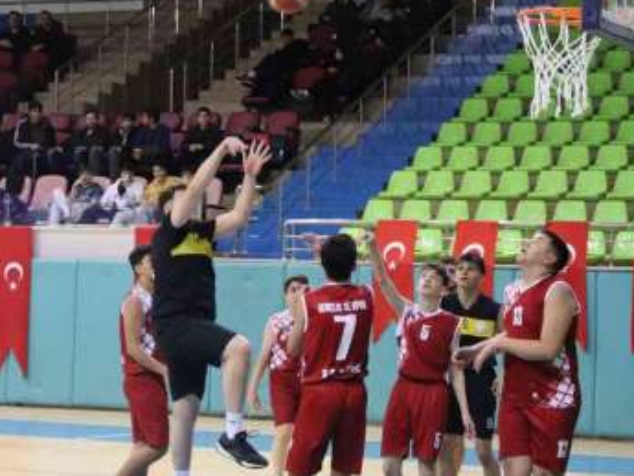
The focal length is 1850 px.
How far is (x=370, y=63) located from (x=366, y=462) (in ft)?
35.5

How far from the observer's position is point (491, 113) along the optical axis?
25.7 metres

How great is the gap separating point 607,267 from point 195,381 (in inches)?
358

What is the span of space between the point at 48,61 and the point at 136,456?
19.1 metres

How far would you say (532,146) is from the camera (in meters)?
23.8

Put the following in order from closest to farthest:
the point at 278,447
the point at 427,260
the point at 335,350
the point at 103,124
1. the point at 335,350
2. the point at 278,447
3. the point at 427,260
4. the point at 103,124

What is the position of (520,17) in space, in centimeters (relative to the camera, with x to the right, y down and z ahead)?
(201, -217, 1825)

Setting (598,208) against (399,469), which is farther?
(598,208)

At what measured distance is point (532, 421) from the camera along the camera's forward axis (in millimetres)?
10100

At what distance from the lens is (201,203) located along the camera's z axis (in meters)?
12.1

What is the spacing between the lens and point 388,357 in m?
21.0

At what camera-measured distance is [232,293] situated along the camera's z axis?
2199cm

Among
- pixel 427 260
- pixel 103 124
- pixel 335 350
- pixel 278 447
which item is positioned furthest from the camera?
pixel 103 124

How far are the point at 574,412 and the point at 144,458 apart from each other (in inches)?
131

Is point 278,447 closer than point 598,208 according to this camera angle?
Yes

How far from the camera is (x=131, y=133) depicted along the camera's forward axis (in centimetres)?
2600

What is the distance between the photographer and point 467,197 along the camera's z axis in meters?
22.5

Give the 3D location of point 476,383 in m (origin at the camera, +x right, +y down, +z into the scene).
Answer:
(1.10, 1.00, 12.77)

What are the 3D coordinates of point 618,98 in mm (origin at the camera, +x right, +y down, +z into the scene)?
(3977, -1843, 24450)

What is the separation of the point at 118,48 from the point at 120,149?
20.5 ft

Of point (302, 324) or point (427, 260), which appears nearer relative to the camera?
point (302, 324)

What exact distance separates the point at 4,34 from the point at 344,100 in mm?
7009

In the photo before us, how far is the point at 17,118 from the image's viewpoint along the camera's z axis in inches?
1099
